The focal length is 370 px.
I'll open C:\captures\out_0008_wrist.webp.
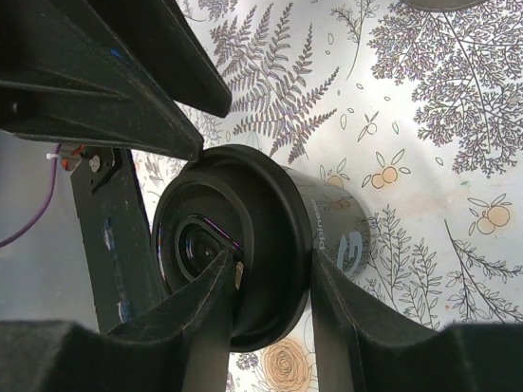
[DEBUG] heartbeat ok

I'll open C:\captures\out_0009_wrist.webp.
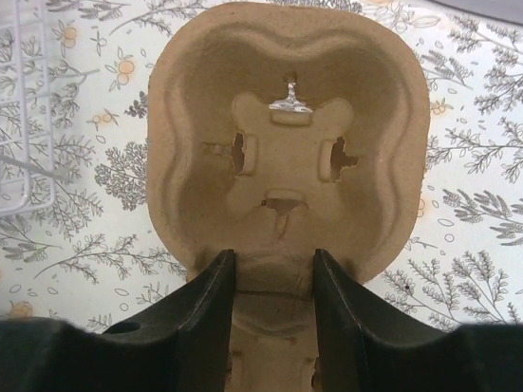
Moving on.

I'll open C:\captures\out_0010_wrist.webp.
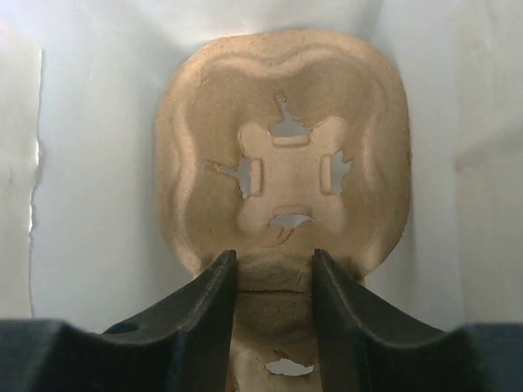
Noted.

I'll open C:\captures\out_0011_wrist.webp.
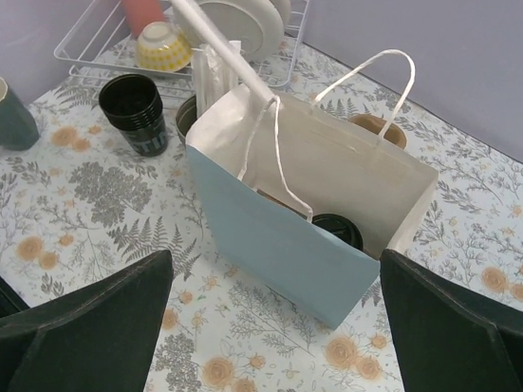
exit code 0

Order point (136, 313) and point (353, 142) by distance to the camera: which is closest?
Point (136, 313)

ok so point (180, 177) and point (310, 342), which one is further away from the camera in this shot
Point (180, 177)

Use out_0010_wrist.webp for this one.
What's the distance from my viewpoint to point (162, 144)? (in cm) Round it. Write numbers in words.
Sixteen centimetres

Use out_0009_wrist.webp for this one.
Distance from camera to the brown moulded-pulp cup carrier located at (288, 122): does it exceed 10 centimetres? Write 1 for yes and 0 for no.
1

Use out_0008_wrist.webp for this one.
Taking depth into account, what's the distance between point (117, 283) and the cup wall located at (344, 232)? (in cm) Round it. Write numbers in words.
Thirty-one centimetres

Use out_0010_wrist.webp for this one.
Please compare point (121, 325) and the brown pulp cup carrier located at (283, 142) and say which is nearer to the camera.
Point (121, 325)

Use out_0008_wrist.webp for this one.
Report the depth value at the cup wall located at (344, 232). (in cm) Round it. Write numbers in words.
Eighteen centimetres

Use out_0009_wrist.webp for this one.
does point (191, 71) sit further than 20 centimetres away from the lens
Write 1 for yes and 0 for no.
0

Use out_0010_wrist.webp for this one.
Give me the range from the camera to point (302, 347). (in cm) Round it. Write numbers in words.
Fourteen centimetres

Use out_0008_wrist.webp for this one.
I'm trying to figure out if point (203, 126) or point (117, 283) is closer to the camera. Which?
Point (203, 126)

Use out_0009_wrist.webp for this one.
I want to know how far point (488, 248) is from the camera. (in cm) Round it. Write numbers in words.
Twenty-six centimetres

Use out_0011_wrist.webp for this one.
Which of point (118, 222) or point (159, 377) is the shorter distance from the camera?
Point (159, 377)

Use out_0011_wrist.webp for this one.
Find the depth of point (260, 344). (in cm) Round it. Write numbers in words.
Fifty-one centimetres

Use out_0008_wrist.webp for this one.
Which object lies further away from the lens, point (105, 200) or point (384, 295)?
Point (105, 200)

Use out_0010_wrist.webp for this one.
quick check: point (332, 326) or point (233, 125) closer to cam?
Point (332, 326)

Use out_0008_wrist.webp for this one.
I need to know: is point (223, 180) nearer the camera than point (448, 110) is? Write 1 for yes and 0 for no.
1

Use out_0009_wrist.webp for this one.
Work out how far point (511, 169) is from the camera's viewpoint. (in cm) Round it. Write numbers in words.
Twenty-six centimetres

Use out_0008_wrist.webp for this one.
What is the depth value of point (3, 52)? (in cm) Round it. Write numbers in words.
Fourteen centimetres

